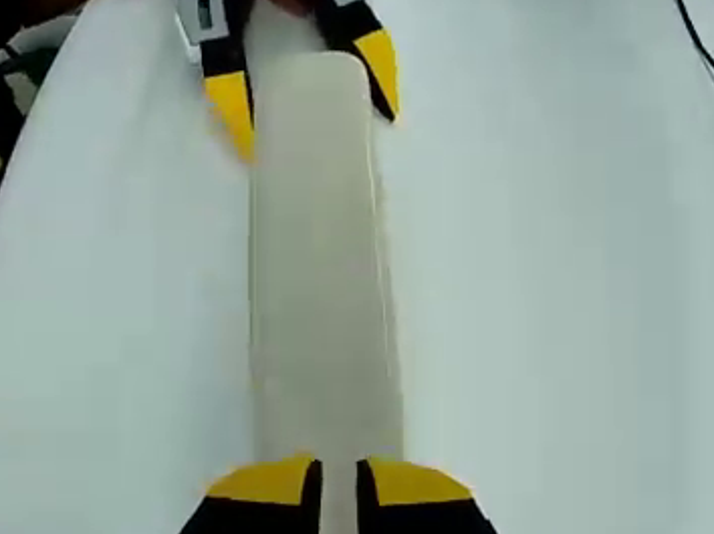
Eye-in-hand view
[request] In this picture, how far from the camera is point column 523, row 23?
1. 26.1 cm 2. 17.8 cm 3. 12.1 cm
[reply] 1
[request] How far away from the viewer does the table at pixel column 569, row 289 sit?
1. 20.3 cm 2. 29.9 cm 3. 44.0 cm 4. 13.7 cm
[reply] 1
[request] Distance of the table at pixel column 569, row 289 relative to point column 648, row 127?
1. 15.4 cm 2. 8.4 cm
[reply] 1
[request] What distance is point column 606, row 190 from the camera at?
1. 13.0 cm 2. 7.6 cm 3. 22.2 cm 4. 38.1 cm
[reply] 3
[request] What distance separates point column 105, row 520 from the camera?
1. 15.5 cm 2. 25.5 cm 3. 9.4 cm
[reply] 1
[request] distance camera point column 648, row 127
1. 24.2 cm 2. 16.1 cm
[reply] 1
